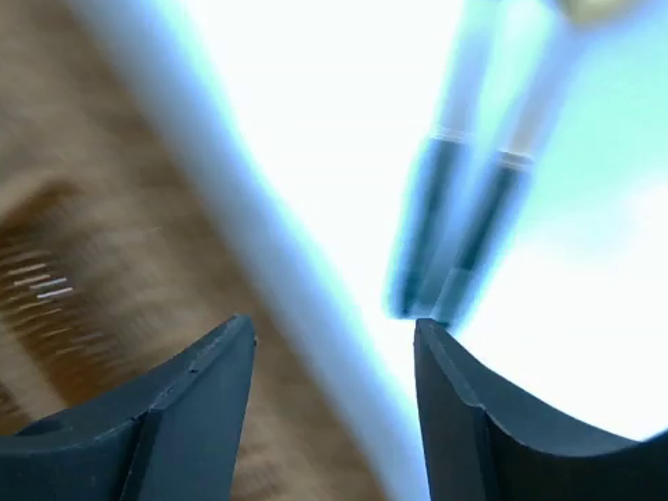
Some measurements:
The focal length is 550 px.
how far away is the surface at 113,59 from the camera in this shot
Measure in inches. 9.4 inches from the camera.
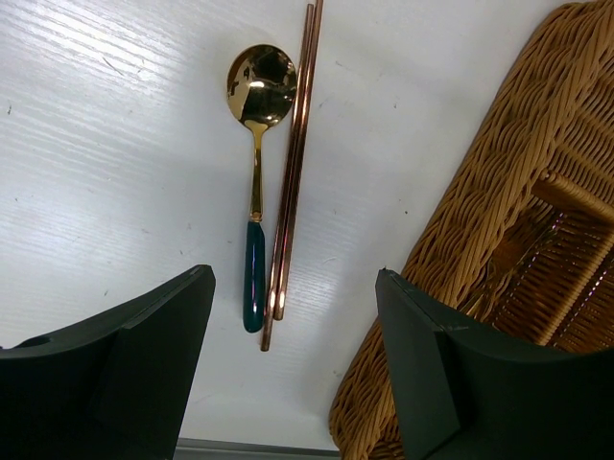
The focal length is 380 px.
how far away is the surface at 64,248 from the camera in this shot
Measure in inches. 8.6 inches from the camera.
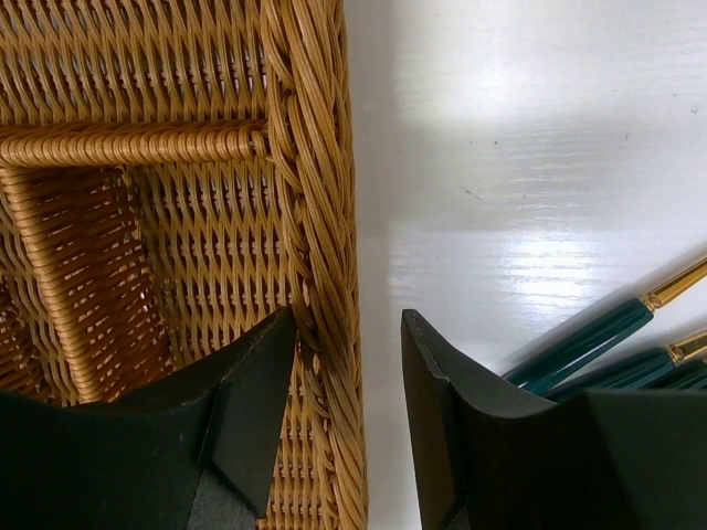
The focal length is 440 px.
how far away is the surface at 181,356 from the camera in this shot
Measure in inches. 8.5 inches from the camera.
